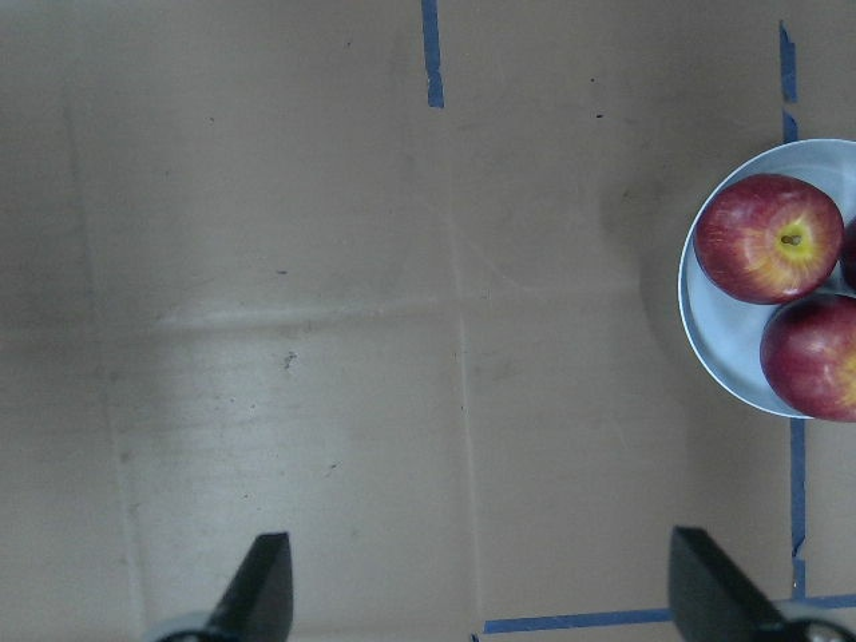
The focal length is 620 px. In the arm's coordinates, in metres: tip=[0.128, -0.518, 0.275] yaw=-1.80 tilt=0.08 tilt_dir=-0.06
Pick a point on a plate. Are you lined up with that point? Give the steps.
Plate: at (709, 323)
Spot straight below the gripper: (455, 391)
Gap right in the picture ≈ 0.172 m
Gap up in the picture ≈ 0.043 m
Picture right, in the arm's axes = (cos(yaw), sin(yaw)) = (cos(-1.80), sin(-1.80)) = (-0.227, -0.974)
Picture up, in the arm's axes = (-sin(yaw), cos(yaw)) = (0.974, -0.227)
Move = gap right × picture right + gap up × picture up = 0.172 × (-0.227, -0.974) + 0.043 × (0.974, -0.227) = (0.003, -0.177) m
Target = tip + move = (0.128, -0.518) + (0.003, -0.177) = (0.131, -0.695) m
Length of the move = √(0.003² + (-0.177)²) = 0.177 m
Lined up (within 0.02 m)? 0.177 ≥ 0.02, so no
